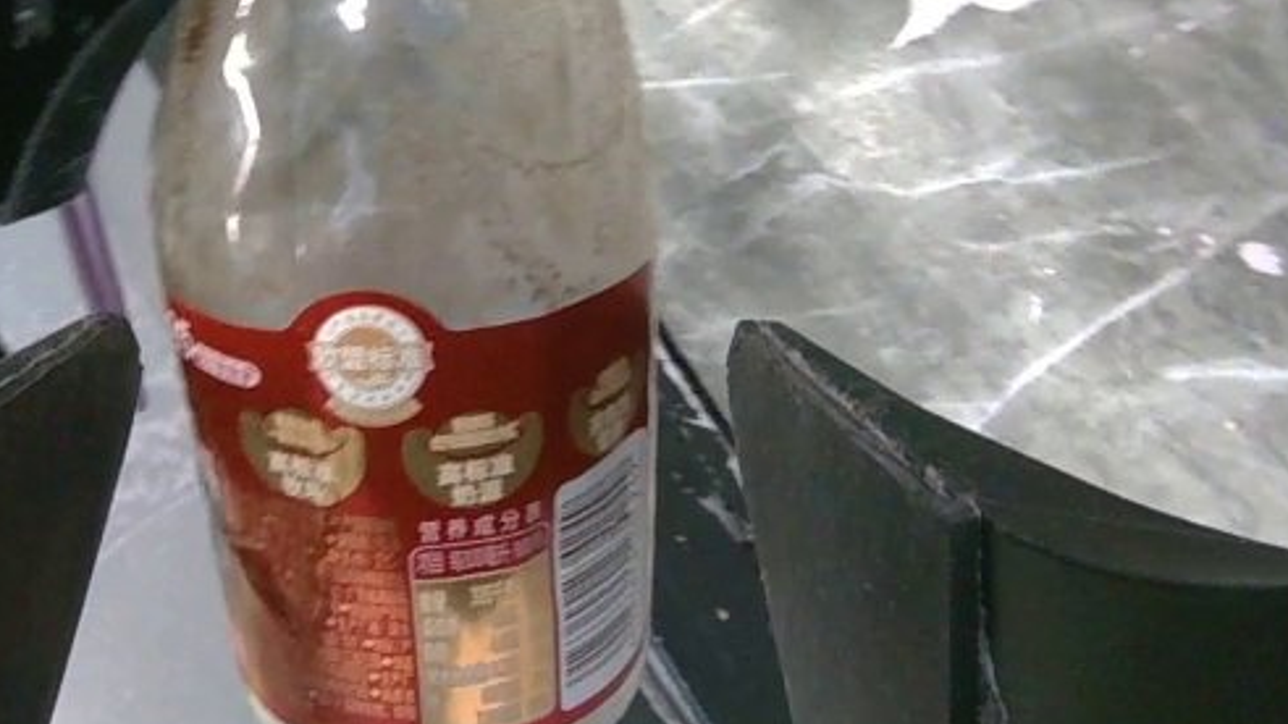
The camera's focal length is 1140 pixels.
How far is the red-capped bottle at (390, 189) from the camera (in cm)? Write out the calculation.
True span ≈ 5.1 cm
Endpoints: (158, 218), (647, 157)
Span in the image = √((647 − 158)² + (218 − 157)²) = 493 px
Depth = focal length × true span ÷ span in the image = 1140 × 5.1 ÷ 493 = 11.8 cm
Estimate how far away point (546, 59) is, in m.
0.112
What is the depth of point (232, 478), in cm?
12.1
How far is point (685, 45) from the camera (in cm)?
31.2
